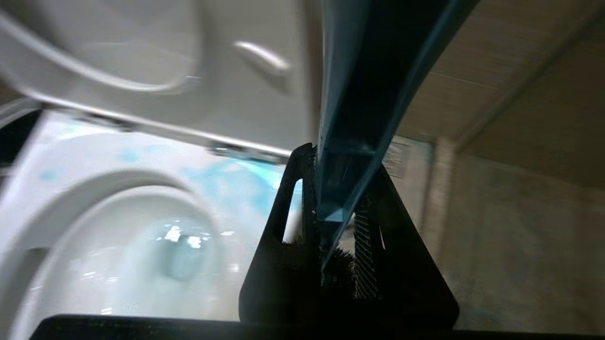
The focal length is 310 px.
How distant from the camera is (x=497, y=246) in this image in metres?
0.405

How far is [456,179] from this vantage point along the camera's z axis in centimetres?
45.5

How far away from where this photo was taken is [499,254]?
406mm

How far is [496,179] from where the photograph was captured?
16.87 inches
